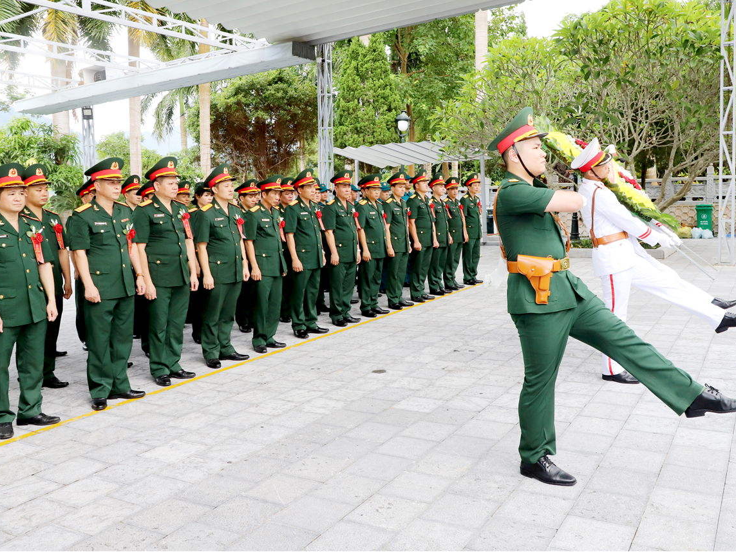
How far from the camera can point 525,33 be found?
1305 inches

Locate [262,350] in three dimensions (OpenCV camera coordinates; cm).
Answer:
(-107, 76, 679)

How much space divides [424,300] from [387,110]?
18.7 meters

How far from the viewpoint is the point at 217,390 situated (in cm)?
544

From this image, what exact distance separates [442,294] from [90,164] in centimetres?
1327

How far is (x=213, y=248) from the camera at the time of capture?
635 centimetres

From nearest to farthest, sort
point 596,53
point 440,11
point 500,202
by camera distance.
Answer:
point 500,202 < point 440,11 < point 596,53

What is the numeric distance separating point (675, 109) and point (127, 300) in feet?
41.6

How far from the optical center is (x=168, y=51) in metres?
26.6

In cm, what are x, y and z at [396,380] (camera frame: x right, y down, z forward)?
(24, 87, 554)

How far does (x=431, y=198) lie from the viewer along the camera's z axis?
1034 cm

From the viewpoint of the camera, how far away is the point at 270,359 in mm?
6528

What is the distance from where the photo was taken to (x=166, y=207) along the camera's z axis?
5798mm

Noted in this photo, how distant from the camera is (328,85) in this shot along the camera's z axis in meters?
12.6

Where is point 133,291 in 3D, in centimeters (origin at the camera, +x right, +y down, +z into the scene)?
(-184, 12, 524)

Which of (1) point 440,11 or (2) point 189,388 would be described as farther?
(1) point 440,11

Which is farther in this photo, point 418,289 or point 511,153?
point 418,289

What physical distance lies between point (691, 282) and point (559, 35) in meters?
6.01

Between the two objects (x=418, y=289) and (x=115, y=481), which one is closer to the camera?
(x=115, y=481)

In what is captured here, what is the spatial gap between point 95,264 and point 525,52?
1233cm

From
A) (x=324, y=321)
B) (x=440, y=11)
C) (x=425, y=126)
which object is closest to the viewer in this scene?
(x=324, y=321)

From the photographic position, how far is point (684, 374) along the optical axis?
3370mm

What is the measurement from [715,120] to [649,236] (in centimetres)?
973
